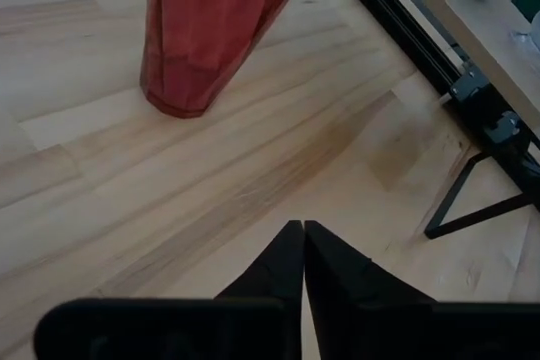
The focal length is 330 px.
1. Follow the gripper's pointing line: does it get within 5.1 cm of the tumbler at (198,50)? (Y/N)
N
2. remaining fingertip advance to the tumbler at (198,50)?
I'd say 129 mm.
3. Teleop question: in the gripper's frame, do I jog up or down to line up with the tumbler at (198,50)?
Move up.
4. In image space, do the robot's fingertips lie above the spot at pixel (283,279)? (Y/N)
Y.
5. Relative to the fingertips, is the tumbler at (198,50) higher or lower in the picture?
In the picture, the tumbler at (198,50) appears higher than the fingertips.
